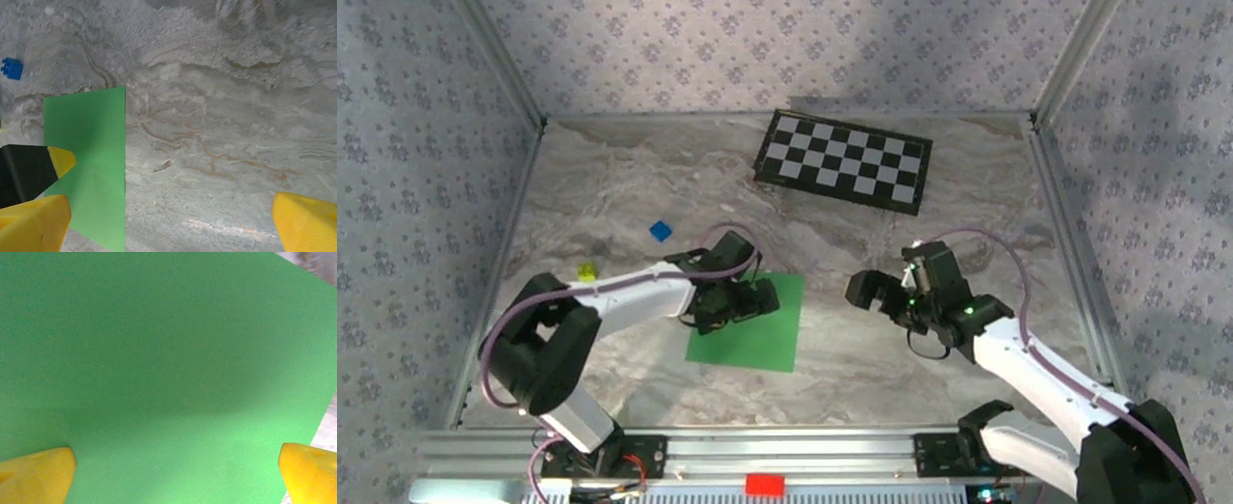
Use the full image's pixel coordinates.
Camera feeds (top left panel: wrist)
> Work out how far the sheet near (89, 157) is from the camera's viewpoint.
I'd say 269mm.
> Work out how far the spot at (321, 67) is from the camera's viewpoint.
I'd say 129mm.
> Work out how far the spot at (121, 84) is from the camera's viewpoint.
I'd say 235mm.
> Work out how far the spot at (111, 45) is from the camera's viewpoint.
I'd say 245mm.
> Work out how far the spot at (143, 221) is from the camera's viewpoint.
I'd say 217mm.
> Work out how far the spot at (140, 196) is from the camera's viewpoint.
I'd say 219mm.
